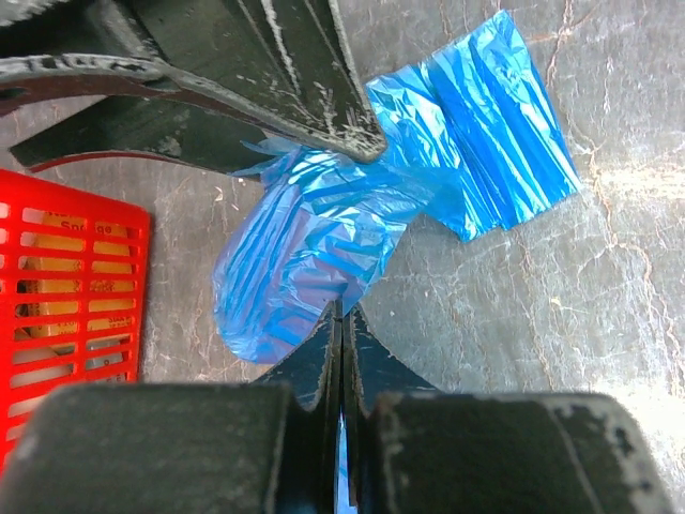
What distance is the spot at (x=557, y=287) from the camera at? 0.235 metres
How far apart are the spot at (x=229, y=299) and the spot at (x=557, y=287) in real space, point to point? 0.178 metres
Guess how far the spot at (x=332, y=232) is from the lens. 0.150 metres
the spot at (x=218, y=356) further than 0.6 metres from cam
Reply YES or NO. NO
